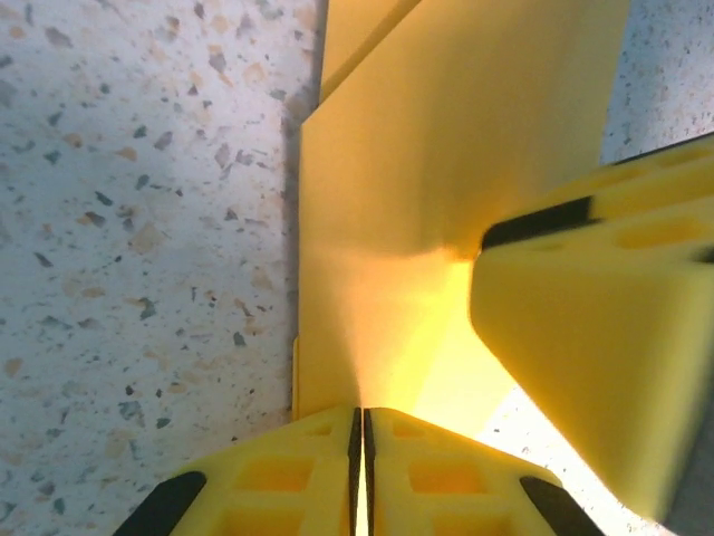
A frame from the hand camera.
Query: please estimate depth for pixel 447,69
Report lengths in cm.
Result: about 8.9 centimetres
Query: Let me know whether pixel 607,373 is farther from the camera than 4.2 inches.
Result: no
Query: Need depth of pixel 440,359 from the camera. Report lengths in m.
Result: about 0.108 metres
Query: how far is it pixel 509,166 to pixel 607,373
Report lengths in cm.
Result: about 6.3 centimetres
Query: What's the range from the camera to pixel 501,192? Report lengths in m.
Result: about 0.106 metres
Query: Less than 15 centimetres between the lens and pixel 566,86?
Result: yes
